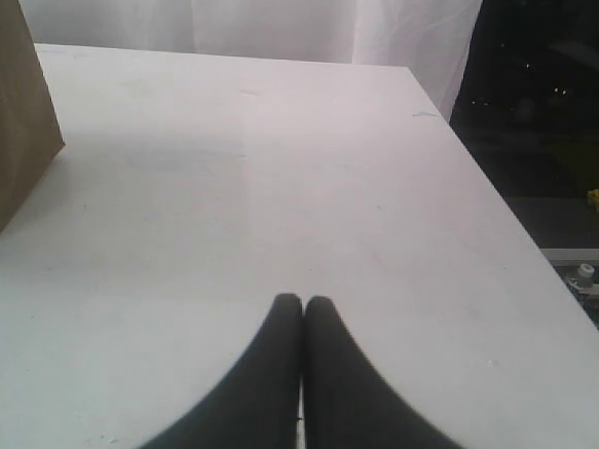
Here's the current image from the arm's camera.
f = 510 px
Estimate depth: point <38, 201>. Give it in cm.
41.3 cm.
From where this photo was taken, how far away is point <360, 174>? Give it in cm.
47.9 cm.
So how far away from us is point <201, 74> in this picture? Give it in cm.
65.1 cm.
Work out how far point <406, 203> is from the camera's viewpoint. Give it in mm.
445 mm.
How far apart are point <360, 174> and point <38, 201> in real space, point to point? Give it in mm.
277 mm.
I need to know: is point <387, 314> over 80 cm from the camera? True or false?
False.
